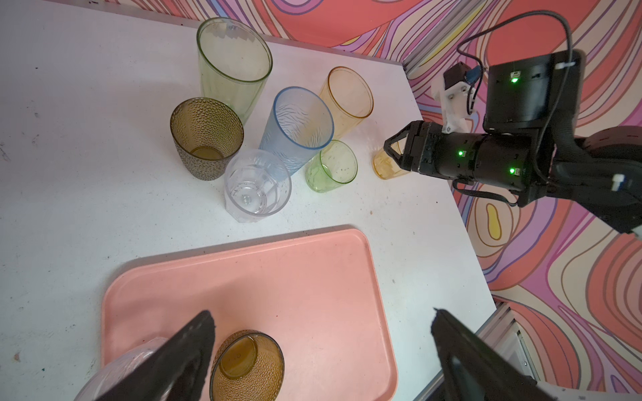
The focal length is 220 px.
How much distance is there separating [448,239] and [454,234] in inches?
1.30

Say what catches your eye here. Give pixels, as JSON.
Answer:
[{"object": "short green glass", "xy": [332, 166]}, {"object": "short brown glass", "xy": [206, 139]}, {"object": "tall orange glass", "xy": [347, 94]}, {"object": "tall blue-grey glass", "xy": [298, 124]}, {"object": "tall yellow glass", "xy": [232, 66]}]

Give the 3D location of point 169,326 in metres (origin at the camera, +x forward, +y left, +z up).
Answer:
(0.269, 0.184, -0.145)

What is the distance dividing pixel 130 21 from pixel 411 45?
0.681 metres

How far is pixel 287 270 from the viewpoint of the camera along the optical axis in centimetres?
35.5

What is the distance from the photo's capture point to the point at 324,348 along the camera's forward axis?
0.349m

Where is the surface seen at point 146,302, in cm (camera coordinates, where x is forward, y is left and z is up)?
(26.5, 20.8, -11.6)

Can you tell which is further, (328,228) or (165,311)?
(328,228)

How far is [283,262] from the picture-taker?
1.167 feet

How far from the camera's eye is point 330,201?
435mm

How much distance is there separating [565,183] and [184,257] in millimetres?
426

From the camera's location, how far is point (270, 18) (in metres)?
0.470

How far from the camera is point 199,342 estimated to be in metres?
0.088

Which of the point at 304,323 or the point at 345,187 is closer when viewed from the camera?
the point at 304,323

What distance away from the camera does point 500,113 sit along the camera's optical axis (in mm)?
234

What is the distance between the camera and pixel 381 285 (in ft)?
1.432

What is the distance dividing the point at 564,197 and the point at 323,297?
317 mm

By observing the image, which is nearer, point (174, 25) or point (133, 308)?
point (133, 308)
